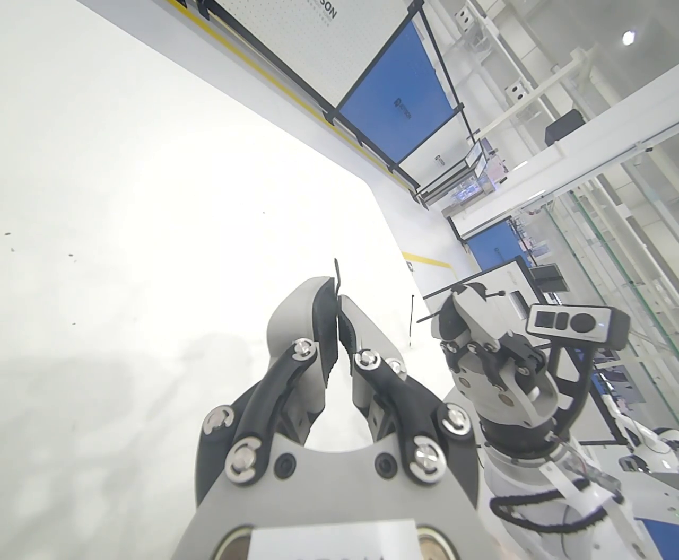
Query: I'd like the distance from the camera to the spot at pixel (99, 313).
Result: 6.1 in
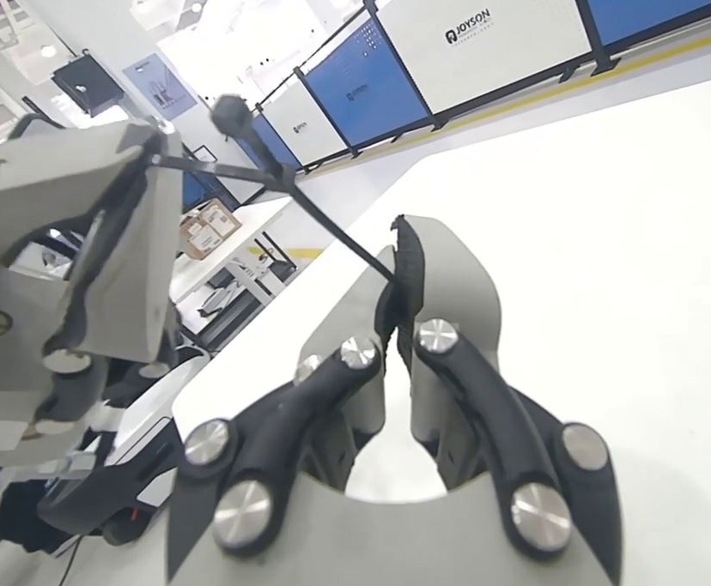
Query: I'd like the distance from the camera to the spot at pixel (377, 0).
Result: 91.2 in
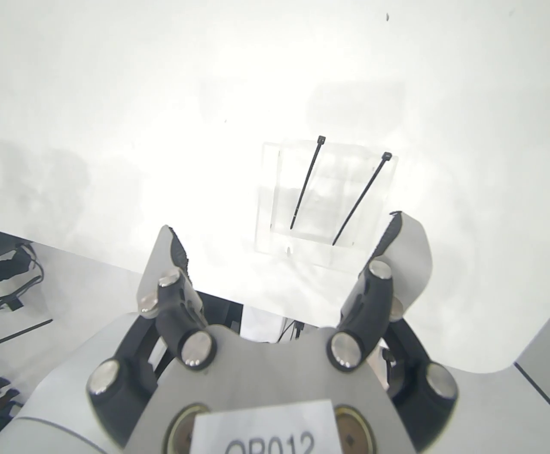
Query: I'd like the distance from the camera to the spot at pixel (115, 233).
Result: 10.7 in
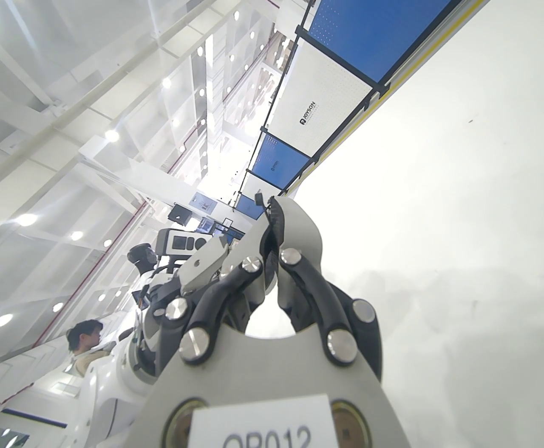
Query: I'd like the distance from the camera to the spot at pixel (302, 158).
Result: 120.3 in
